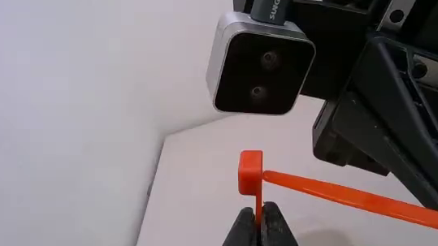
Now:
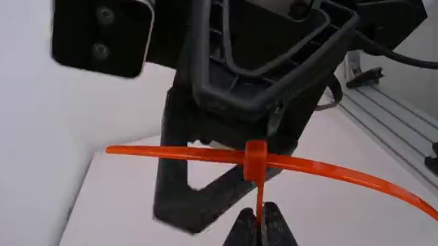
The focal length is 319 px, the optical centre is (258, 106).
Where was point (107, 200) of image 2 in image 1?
[181, 180]
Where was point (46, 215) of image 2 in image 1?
[132, 192]
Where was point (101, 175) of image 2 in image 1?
[173, 158]
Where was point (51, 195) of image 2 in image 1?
[134, 174]
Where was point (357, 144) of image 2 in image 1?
hidden
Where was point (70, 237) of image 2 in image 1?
[152, 211]
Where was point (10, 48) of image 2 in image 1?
[94, 46]
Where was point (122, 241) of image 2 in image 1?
[197, 215]
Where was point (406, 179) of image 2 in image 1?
out of view
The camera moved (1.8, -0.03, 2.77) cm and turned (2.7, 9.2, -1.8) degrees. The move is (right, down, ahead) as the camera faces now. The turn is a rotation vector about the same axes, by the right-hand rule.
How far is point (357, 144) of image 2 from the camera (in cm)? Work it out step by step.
Same point in image 1: hidden, so can't triangulate
Depth ~ 69.6 cm
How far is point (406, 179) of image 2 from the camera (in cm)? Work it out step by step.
Same point in image 1: out of view, so can't triangulate
Depth ~ 57.5 cm
